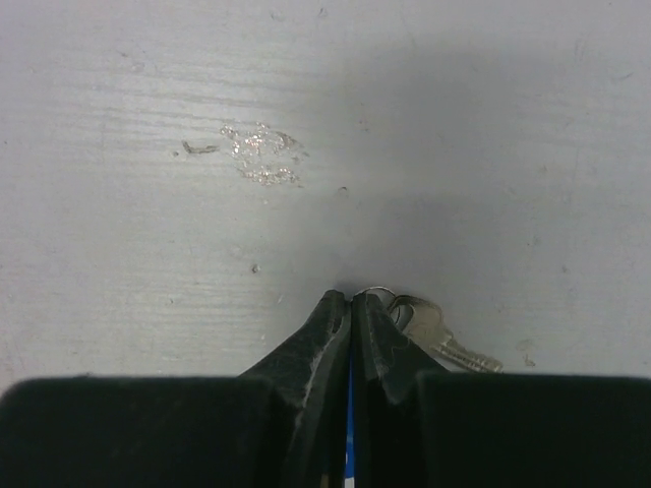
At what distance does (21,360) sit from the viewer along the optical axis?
0.519 feet

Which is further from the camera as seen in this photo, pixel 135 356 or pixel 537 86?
pixel 135 356

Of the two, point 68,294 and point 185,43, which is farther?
point 68,294

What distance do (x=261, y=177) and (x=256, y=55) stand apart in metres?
0.036

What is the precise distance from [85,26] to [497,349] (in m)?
0.166

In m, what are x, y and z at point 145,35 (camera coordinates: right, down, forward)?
(-0.052, -0.060, 0.131)

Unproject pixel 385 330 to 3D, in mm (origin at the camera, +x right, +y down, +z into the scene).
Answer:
(14, 20, 101)

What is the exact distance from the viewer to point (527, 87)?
13.1 cm

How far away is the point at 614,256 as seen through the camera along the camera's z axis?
144 mm

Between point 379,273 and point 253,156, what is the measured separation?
0.056 m

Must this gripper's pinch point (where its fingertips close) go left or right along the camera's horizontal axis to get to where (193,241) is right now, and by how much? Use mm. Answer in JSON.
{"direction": "left", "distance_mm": 51}

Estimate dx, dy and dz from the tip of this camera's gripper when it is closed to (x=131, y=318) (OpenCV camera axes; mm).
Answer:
(-73, 7, 4)

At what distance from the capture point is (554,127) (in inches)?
5.28

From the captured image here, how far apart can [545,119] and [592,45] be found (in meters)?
0.025

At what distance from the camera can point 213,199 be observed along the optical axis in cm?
14.3

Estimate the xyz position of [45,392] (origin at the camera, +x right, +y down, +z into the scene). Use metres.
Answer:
(-0.021, 0.011, 0.035)

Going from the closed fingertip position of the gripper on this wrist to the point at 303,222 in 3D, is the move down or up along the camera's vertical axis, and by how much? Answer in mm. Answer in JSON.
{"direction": "up", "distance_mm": 25}

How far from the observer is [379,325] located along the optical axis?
0.104 meters

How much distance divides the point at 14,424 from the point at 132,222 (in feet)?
0.392

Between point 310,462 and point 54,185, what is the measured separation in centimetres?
12.3

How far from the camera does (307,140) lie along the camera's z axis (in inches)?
5.40

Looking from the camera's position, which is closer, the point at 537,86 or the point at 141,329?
the point at 537,86

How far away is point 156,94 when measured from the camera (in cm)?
13.5

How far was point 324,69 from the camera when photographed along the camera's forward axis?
0.432ft

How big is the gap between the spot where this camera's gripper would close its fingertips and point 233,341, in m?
0.043
